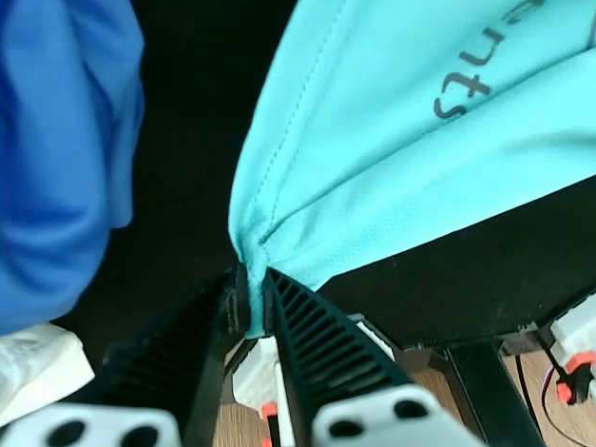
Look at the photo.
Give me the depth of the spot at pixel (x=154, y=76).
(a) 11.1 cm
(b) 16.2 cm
b
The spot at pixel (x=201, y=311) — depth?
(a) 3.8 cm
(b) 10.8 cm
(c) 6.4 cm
b
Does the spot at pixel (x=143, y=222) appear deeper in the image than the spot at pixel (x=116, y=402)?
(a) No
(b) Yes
b
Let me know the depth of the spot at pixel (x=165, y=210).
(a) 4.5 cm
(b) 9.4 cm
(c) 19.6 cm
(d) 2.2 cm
c
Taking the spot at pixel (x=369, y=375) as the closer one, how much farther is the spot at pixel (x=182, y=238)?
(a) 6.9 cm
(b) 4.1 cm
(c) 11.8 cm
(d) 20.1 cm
c
